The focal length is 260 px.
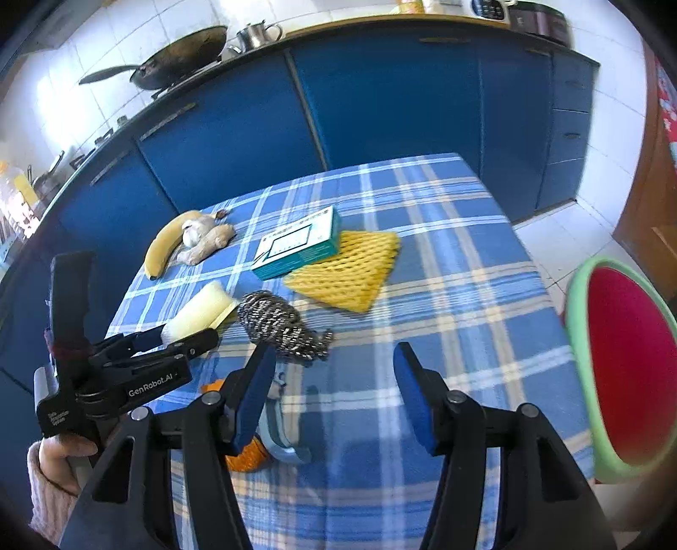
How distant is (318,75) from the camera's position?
1.352 feet

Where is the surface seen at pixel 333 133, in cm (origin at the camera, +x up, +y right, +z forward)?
(32.9, -0.7, 51.8)

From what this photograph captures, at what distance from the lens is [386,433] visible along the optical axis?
5.49 inches

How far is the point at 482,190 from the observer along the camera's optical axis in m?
0.26

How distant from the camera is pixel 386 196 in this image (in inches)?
11.58

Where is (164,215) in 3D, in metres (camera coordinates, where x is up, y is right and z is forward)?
(0.162, -0.434, 0.537)

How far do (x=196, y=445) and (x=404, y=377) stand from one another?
0.267 feet

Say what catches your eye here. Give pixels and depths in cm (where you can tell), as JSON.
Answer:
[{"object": "sponge", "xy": [203, 311], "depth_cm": 21.8}, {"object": "white-teal medicine box", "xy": [298, 243], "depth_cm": 23.0}, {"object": "steel wool ball", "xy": [282, 324], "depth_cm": 17.6}, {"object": "orange handle", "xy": [248, 458], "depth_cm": 12.8}, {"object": "yellow foam net", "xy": [349, 269]}]

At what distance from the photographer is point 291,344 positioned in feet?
0.57

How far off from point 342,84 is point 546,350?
571mm

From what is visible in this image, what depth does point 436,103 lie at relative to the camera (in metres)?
0.50

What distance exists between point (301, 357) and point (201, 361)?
105 mm

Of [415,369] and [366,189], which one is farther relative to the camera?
[366,189]

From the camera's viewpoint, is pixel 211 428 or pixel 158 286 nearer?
pixel 211 428

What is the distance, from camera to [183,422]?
0.06m

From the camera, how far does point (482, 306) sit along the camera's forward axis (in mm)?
176

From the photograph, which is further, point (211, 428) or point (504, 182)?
point (504, 182)

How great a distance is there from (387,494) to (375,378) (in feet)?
0.26
